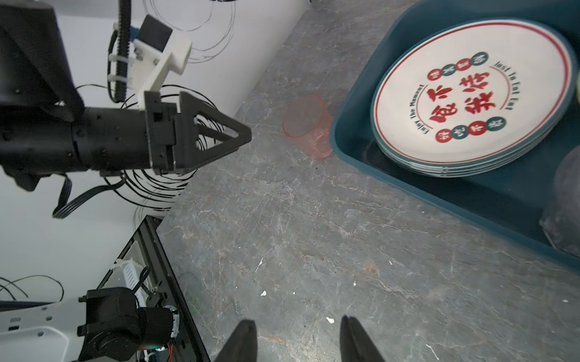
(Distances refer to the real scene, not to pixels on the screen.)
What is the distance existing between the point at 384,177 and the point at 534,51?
0.207 meters

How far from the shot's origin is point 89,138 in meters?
0.217

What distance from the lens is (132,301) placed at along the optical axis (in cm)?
38.6

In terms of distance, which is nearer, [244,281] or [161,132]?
[161,132]

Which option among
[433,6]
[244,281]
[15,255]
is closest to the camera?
[433,6]

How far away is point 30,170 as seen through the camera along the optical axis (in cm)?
21.3

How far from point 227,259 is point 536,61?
1.636 feet

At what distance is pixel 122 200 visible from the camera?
2.048ft

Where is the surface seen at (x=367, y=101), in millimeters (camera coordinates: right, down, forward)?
(117, -110, 365)

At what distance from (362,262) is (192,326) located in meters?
0.327

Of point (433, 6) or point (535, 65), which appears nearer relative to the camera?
point (535, 65)

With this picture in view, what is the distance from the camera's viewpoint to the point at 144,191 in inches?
25.36

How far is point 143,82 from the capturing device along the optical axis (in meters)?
0.255

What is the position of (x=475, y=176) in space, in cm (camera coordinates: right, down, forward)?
(21.8, -0.5, 27.9)

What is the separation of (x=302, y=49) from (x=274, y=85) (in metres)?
0.102

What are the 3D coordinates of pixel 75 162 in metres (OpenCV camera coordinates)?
(-0.189, -0.015, 0.220)

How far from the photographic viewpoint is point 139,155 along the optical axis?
234 millimetres

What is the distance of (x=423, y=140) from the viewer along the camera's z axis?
0.302 meters

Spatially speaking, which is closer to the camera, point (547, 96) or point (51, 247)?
point (547, 96)

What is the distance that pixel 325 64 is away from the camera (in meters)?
0.512

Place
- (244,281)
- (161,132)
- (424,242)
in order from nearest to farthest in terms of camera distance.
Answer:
(161,132) → (424,242) → (244,281)

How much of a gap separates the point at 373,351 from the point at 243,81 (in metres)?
0.693

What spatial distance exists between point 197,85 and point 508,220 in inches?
25.34
